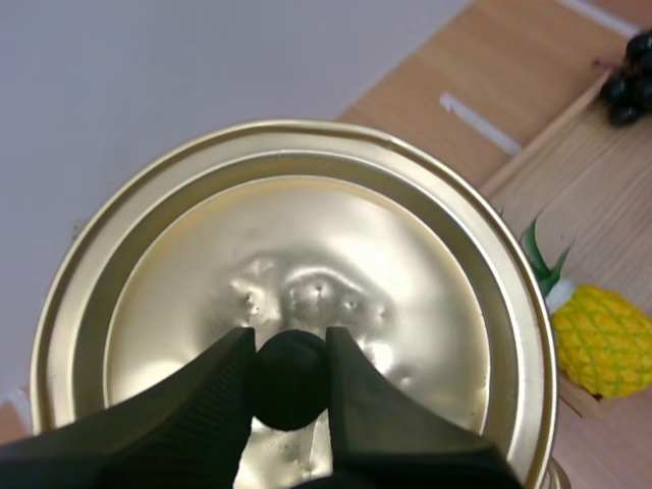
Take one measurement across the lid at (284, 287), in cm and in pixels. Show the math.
Actual size ≈ 16.5 cm
Endpoints: (64, 262), (546, 317)
Apparent size = √((546 - 64)² + (317 - 262)²) = 485 px
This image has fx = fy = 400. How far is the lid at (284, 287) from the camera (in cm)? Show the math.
Depth = focal length · actual size / apparent size = 400 · 16.5 / 485 = 13.6 cm
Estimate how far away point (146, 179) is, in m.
0.14
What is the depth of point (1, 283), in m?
0.33
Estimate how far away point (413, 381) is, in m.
0.14
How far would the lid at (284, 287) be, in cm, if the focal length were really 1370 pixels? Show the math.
Depth = focal length · actual size / apparent size = 1370 · 16.5 / 485 = 46.6 cm
